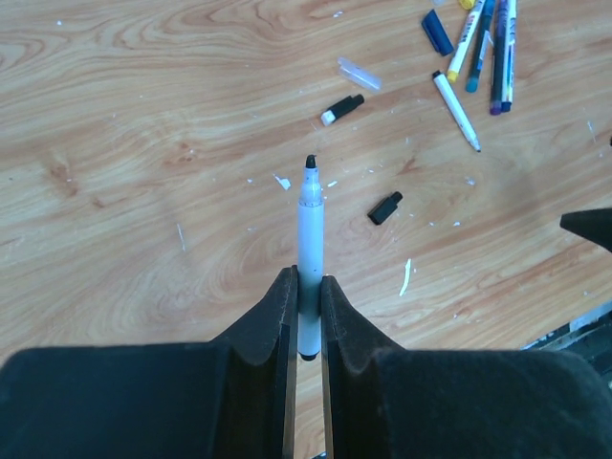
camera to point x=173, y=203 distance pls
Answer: Roughly 29.4 cm.
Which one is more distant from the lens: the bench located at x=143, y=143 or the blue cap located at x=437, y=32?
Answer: The blue cap.
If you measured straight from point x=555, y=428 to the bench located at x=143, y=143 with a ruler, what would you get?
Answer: Roughly 31.3 cm.
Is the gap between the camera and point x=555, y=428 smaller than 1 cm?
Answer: No.
